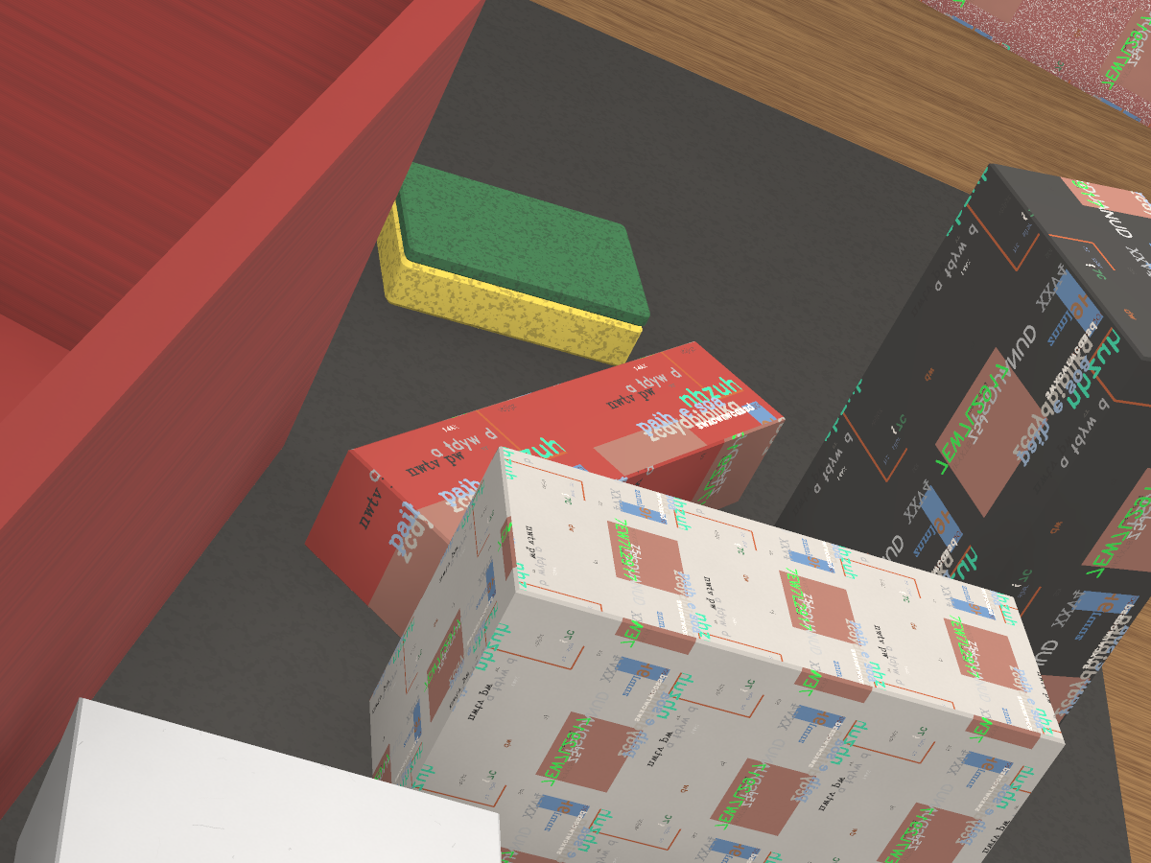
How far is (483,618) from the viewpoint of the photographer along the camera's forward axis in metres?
0.66

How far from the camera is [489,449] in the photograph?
0.80 m

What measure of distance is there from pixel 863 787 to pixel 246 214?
9.26 inches

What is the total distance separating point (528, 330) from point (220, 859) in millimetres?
367

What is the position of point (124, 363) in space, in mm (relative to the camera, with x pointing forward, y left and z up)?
(519, 90, 13)

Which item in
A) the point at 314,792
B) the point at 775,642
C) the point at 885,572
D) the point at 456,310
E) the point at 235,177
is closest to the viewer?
the point at 314,792

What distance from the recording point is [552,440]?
0.81 metres

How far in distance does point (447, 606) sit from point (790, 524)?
7.47 inches

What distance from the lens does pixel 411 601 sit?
0.76m

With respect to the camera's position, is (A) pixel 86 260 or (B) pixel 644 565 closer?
(B) pixel 644 565

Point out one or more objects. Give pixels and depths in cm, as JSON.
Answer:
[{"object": "box", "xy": [1012, 420], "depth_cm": 76.2}]

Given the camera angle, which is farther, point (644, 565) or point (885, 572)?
point (885, 572)

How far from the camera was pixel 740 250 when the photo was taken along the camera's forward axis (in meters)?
1.06

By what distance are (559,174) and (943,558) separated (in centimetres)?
32.1

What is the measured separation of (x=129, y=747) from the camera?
0.61m

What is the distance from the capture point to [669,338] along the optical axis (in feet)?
3.21

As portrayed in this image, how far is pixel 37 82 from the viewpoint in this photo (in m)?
0.77

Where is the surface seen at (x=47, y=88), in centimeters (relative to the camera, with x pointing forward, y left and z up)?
(76.8, 15.6, 10.1)
